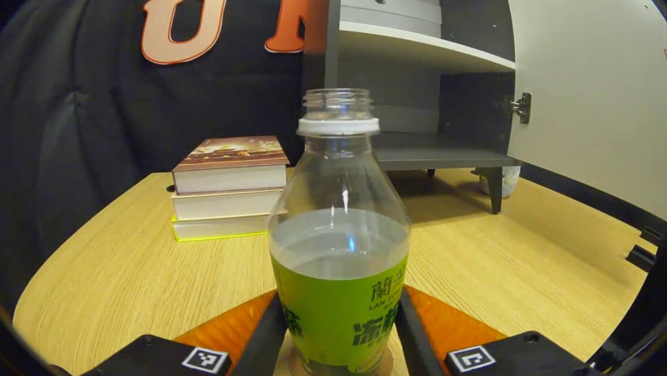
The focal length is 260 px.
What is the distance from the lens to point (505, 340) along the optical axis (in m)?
0.064

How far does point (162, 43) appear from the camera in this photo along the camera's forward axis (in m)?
0.542

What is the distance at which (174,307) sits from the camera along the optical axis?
0.207 metres

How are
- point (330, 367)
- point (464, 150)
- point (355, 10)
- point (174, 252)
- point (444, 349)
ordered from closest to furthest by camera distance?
point (444, 349) → point (330, 367) → point (174, 252) → point (464, 150) → point (355, 10)

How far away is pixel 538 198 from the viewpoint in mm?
501

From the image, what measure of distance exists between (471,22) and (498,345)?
661mm

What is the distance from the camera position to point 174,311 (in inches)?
7.87

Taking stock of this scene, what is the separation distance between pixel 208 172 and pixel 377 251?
290 millimetres

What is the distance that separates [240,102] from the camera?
2.176ft

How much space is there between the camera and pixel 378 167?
103mm

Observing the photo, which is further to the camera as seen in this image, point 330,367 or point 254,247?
point 254,247

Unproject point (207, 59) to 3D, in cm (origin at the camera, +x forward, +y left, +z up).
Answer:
(59.9, 37.4, 41.7)

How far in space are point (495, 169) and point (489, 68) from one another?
21.2cm

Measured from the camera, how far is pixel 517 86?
1.089ft

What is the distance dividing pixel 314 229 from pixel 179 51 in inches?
32.13

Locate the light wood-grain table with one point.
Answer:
(132, 278)

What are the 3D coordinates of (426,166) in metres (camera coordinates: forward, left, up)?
(0.322, -0.122, 0.032)

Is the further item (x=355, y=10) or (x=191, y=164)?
(x=355, y=10)
